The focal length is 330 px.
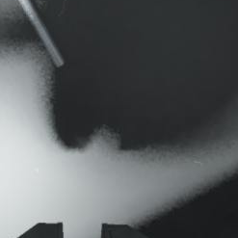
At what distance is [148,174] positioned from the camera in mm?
121

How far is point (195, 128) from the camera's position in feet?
0.387

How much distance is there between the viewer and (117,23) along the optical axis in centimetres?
10.1

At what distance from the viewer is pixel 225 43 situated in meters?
0.110

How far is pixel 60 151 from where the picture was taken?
4.41 inches

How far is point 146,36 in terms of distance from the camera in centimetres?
10.5
